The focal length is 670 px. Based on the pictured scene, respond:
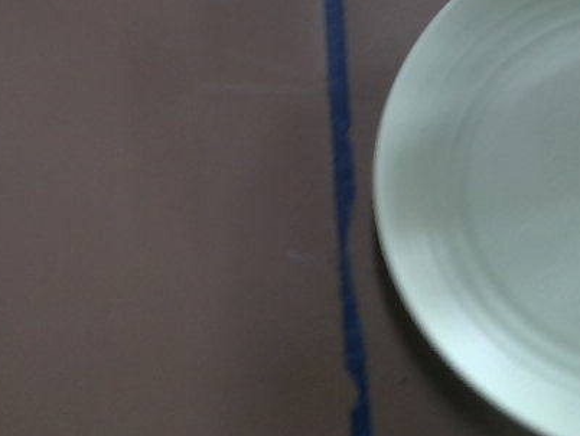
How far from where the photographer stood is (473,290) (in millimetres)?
295

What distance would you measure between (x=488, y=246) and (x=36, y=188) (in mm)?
233

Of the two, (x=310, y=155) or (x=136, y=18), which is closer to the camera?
(x=310, y=155)

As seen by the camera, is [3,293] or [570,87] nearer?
[570,87]

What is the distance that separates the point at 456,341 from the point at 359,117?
0.115 meters

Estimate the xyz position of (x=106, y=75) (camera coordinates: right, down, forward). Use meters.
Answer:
(-0.098, -0.076, 0.355)

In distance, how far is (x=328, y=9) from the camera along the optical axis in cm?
33.4

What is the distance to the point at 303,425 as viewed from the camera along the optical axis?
0.315m

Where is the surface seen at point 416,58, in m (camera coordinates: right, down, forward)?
(0.055, -0.069, 0.291)

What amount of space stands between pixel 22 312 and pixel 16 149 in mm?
88

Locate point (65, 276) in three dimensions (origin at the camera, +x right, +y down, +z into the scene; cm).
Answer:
(-11.7, 3.1, 34.7)

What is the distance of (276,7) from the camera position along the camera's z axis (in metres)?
0.340

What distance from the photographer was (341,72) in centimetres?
32.9

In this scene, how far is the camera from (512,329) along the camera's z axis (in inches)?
11.44

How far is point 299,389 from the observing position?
31.7 centimetres

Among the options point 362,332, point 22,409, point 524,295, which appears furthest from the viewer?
point 22,409

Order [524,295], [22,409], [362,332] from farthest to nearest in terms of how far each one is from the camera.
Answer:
[22,409]
[362,332]
[524,295]

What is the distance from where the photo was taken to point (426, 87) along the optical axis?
0.972 ft

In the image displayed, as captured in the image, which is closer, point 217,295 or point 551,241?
point 551,241

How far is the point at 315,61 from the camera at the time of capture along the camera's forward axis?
0.332 metres

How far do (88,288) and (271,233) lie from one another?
3.97 inches

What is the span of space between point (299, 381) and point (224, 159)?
11.6 centimetres

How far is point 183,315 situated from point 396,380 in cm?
10.8
